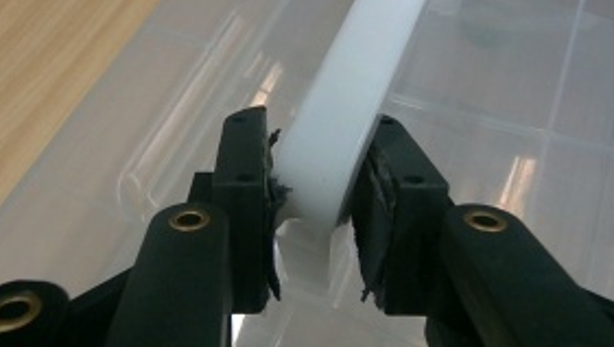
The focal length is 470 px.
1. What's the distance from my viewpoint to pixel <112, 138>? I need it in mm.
344 mm.
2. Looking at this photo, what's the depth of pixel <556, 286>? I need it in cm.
6.5 cm.
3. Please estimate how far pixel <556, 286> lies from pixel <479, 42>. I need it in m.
0.367 m.
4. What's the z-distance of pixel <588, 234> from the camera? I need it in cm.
33.0 cm.
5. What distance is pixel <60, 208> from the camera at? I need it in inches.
12.6 in.
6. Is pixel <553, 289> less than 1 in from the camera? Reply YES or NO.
NO.
